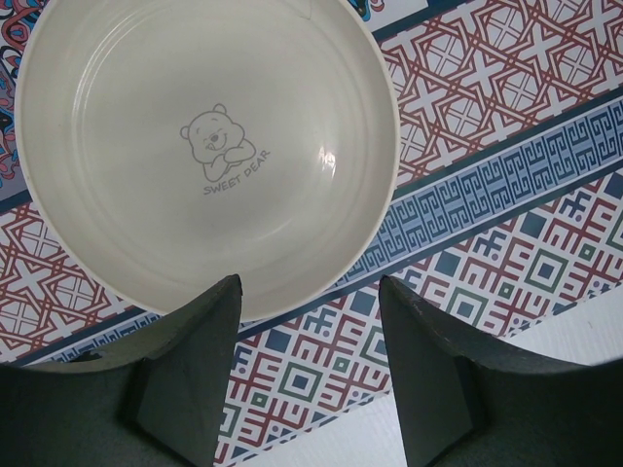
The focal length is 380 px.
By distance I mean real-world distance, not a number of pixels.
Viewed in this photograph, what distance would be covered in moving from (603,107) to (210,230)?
10.08 inches

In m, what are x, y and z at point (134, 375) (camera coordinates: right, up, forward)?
(-0.029, -0.022, 0.062)

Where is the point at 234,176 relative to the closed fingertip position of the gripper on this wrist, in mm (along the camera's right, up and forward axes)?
(-45, 54, 75)

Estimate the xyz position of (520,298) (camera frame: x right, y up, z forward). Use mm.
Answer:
(143, -41, 262)

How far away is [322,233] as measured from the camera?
23.4 cm

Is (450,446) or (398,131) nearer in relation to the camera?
(450,446)

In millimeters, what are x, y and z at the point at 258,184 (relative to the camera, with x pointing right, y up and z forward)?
(-33, 33, 227)

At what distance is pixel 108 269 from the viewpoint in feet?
0.699

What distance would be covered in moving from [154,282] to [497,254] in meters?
0.219

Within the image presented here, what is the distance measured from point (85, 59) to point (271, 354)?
20.2 cm

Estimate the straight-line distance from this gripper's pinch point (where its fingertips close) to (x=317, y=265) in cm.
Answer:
7.9

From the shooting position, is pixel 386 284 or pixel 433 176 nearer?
pixel 386 284

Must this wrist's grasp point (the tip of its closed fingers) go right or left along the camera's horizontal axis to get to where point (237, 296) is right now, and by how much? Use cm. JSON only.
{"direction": "left", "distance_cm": 2.6}

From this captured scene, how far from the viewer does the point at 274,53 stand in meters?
0.214

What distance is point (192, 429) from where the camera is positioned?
8.9 centimetres

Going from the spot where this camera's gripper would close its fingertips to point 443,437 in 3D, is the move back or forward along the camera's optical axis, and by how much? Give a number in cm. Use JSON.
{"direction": "back", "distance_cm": 7.4}

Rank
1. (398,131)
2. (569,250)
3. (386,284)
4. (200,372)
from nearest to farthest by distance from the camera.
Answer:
1. (200,372)
2. (386,284)
3. (398,131)
4. (569,250)

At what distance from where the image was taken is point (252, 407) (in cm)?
26.2

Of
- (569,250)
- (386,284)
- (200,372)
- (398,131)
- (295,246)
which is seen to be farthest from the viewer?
(569,250)

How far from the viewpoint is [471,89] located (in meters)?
0.229

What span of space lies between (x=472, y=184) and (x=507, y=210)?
31mm

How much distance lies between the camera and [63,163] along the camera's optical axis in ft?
0.683

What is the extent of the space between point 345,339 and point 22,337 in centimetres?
20.5

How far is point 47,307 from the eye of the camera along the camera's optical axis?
236 millimetres

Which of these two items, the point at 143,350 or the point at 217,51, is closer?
the point at 143,350

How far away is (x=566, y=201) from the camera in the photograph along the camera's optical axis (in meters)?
0.248

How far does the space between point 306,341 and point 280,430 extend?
0.231ft
